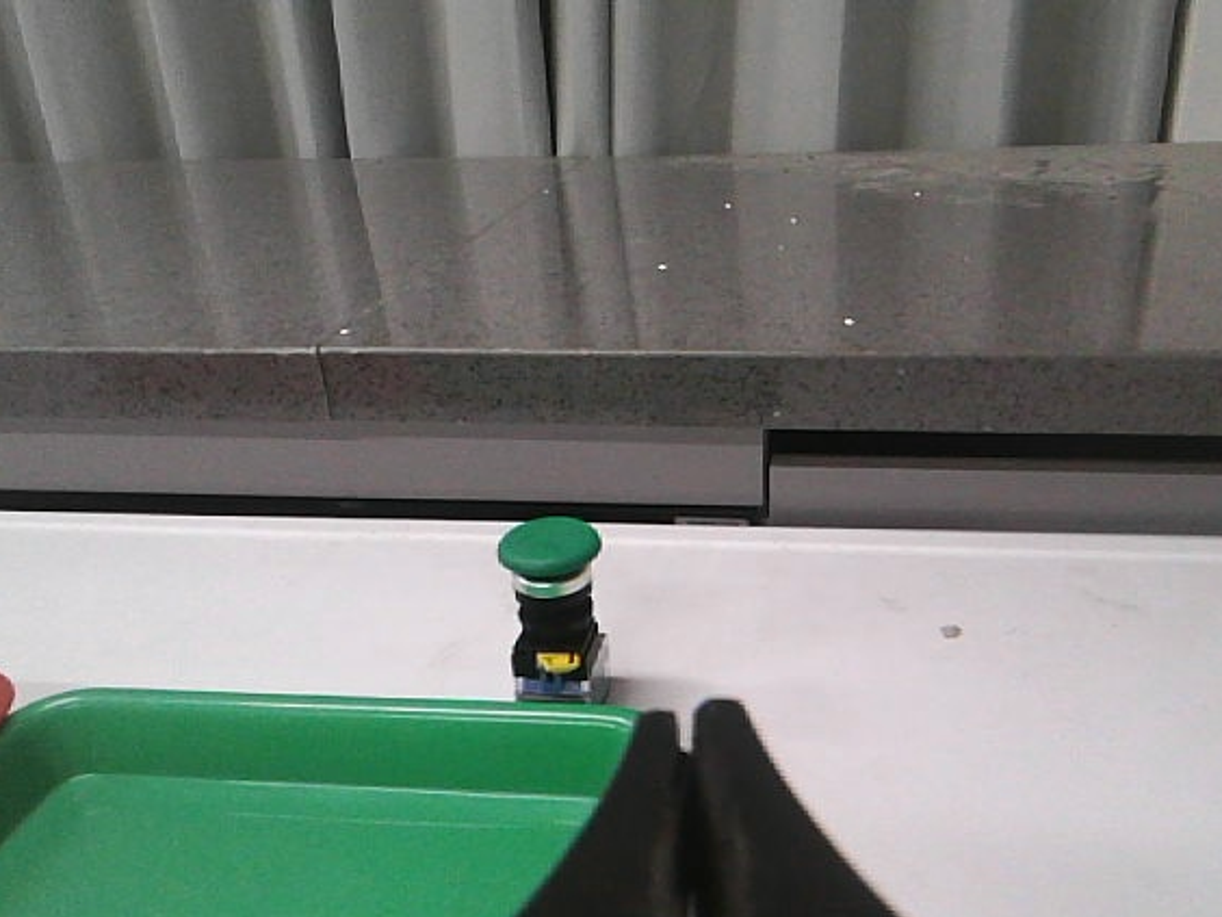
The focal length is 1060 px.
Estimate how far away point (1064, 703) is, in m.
0.420
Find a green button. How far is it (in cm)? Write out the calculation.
Pixel: (549, 547)
Endpoints: (499, 560), (598, 535)
Span in the image = sqrt((598 - 499)**2 + (560 - 535)**2) = 102 px
Actual span ~ 3.7 cm
Distance from the camera = focal length * actual span / span in the image = 1060 * 3.7 / 102 = 38.5 cm
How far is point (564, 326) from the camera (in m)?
0.560
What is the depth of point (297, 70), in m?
1.050
